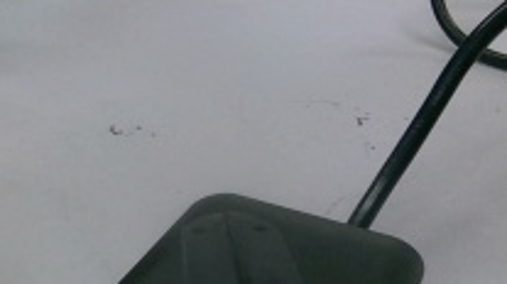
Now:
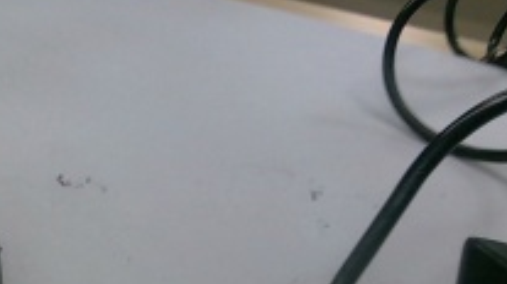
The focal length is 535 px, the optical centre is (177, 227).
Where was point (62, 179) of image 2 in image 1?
[114, 130]
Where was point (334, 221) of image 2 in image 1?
[381, 143]
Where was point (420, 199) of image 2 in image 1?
[472, 115]
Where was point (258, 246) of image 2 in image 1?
[304, 170]
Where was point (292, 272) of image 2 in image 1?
[338, 191]
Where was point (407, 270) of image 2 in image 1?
[457, 181]
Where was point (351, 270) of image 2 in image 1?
[390, 171]
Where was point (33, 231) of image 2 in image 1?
[89, 175]
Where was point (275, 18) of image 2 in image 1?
out of view
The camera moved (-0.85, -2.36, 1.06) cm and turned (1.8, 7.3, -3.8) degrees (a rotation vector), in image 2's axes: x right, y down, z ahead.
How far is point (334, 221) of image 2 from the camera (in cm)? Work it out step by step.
In image 1: (381, 143)
Lens distortion: small
Without the rotation = (381, 143) rotated by (-1.8, -7.3, 3.8) degrees = (310, 174)
Parallax in y = 174 - 221 = -47 px
Pixels from centre = 174 - 227 = -53 px
Depth = (focal length * move down - pixels from centre * move ahead) / parallax = (535 * (-2.36) - (-53) * 1.06) / (-47) = (-1262.6 - (-56.18)) / (-47) = -1206.42 / (-47) = 25.7 cm
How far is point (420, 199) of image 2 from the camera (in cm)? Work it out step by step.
In image 1: (472, 115)
Lens distortion: small
Without the rotation = (472, 115) rotated by (-1.8, -7.3, 3.8) degrees = (393, 155)
Parallax in y = 155 - 199 = -44 px
Pixels from centre = 155 - 227 = -72 px
Depth = (focal length * move down - pixels from centre * move ahead) / parallax = (535 * (-2.36) - (-72) * 1.06) / (-44) = (-1262.6 - (-76.32)) / (-44) = -1186.28 / (-44) = 27.0 cm
